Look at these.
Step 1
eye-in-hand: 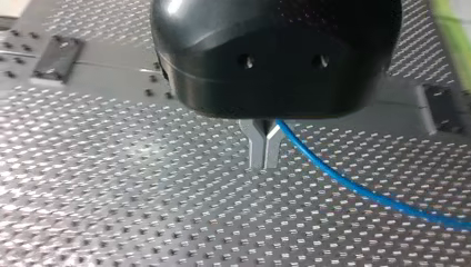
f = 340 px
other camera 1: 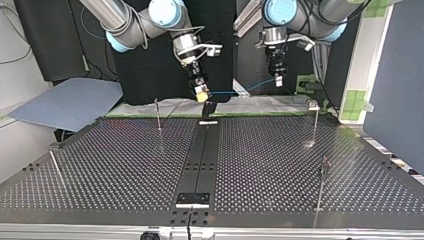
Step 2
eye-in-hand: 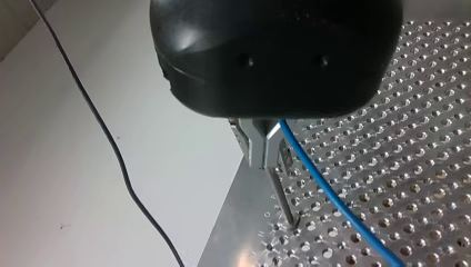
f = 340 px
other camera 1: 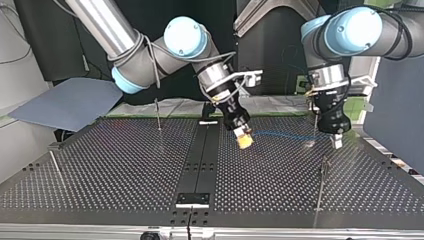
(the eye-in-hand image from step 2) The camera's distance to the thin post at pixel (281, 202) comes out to 28.4 centimeters.
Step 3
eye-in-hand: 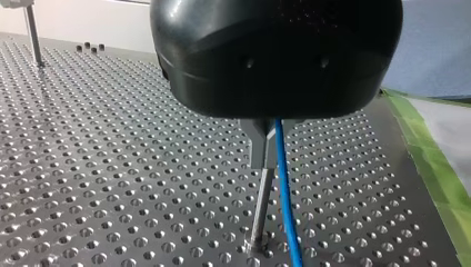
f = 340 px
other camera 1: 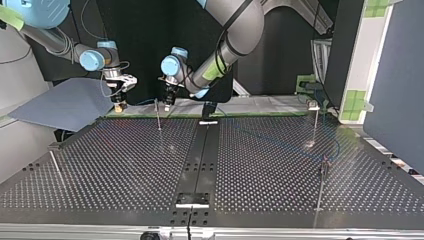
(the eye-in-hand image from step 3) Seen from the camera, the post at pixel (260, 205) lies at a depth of 23.0 centimeters.
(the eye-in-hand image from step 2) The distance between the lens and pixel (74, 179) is 136.9 centimeters.
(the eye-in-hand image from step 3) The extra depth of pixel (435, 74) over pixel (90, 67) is 12.8 centimeters.
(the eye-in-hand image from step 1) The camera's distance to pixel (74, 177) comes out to 43.7 centimeters.
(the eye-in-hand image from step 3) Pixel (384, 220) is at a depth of 28.8 centimeters.
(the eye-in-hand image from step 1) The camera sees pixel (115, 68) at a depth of 54.4 centimeters.
